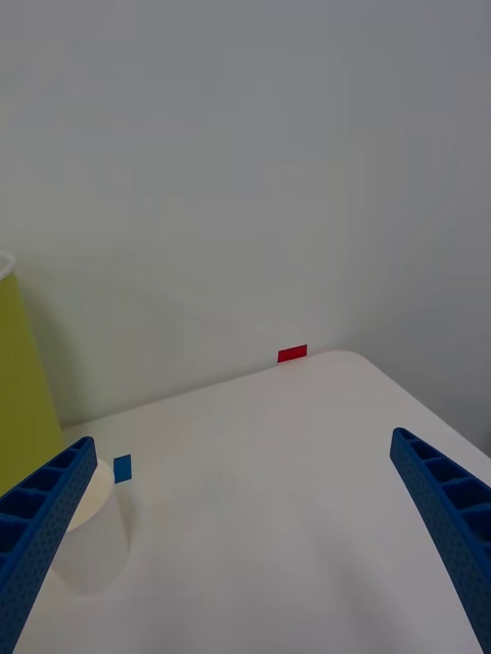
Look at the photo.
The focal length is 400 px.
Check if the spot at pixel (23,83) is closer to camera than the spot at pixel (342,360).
Yes
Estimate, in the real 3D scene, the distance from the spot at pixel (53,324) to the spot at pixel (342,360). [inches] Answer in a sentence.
I'd say 14.3 inches.
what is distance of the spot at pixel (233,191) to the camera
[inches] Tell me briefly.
Approximately 17.4 inches.
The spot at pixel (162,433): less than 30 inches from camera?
Yes
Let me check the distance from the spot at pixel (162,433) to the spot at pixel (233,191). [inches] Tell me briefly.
~11.2 inches
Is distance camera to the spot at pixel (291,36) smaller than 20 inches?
Yes
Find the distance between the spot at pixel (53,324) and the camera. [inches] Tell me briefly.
17.5 inches from the camera.
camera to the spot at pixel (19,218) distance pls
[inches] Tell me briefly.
Approximately 15.4 inches.
